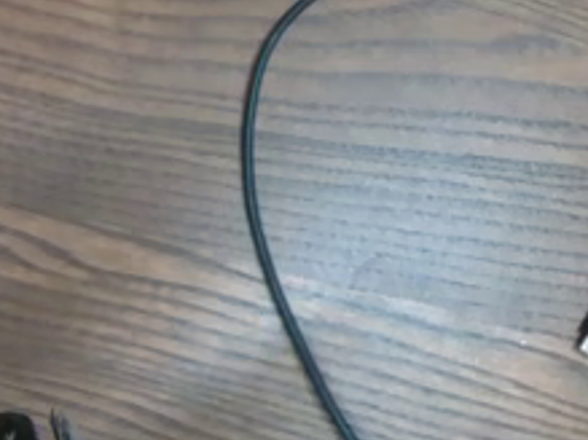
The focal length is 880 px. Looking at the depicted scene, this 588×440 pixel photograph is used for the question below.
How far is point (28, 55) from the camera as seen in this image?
1.065ft

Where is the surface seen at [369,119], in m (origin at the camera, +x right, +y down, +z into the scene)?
(0.029, -0.038, 0.333)

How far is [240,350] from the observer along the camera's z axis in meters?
0.319

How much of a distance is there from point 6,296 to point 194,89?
9.3 centimetres

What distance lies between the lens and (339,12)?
1.104ft

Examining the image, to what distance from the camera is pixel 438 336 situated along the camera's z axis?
32.6cm

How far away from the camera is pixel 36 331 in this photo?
12.39 inches

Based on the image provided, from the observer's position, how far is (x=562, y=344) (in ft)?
1.083

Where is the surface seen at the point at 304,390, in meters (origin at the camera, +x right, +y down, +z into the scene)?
(0.005, 0.060, 0.320)

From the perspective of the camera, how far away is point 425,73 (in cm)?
33.7

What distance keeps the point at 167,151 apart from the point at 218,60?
38 millimetres

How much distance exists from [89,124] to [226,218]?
5.7cm

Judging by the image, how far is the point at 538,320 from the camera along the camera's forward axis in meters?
0.330

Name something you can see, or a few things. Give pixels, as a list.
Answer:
- loose cable [251,183]

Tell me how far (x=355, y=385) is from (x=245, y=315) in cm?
4.7
